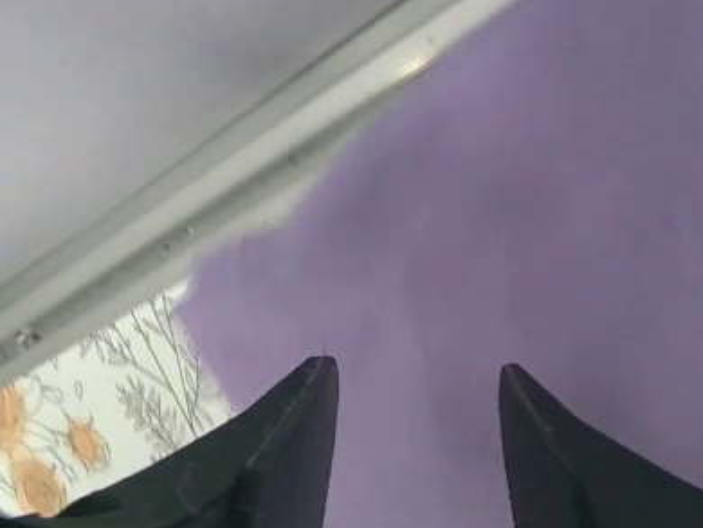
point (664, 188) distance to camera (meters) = 0.152
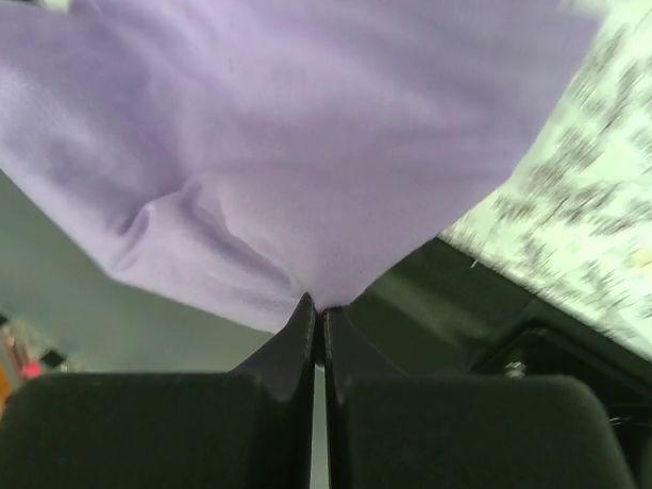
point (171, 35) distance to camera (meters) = 0.210
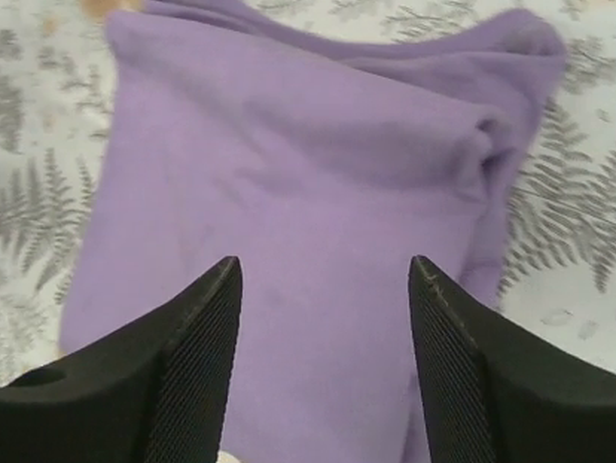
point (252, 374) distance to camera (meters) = 0.288
